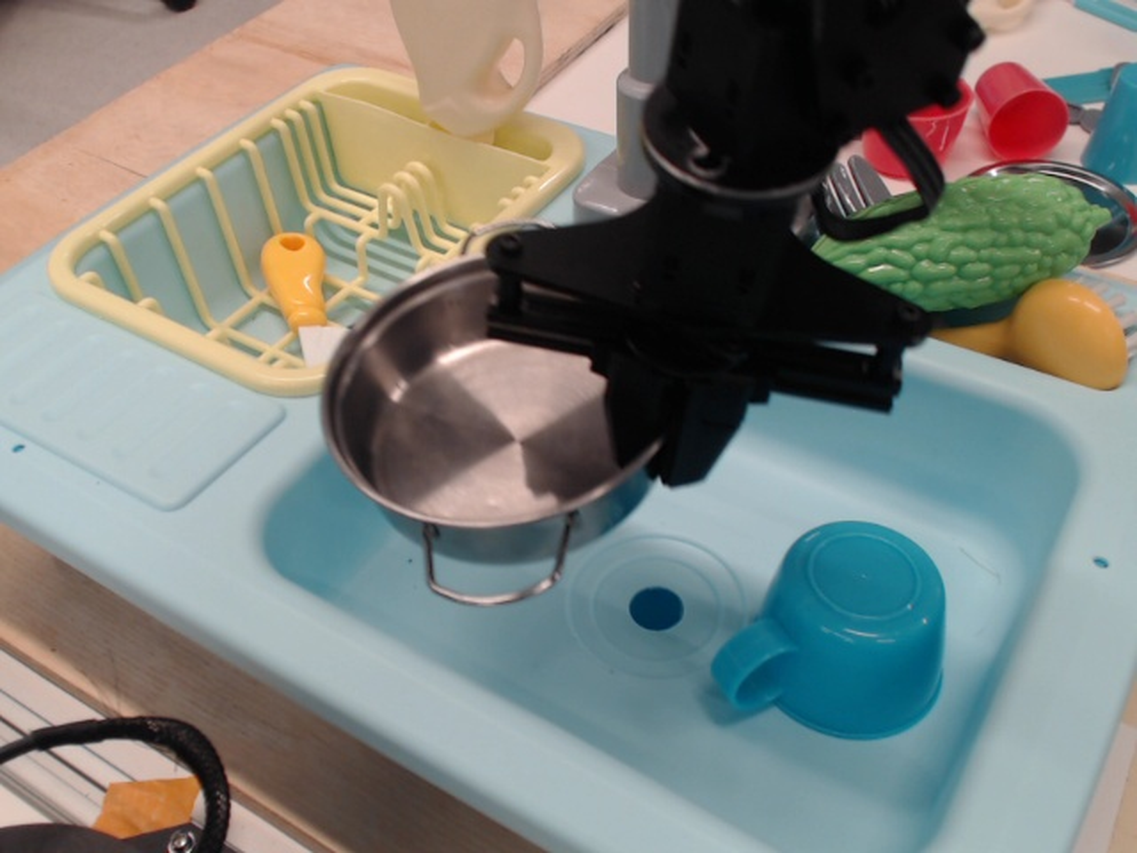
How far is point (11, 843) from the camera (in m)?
0.26
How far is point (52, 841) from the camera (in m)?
0.26
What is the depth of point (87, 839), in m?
0.26
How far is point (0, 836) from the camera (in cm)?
26.3
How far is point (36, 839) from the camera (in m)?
0.26
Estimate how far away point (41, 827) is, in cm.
26.5
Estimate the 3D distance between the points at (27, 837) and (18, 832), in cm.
0.3
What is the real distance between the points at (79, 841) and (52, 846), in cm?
0.6
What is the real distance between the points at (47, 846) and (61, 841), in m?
0.003
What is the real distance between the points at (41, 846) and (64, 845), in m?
0.006
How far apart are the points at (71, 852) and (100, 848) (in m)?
0.007
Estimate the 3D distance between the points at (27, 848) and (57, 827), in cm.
0.8
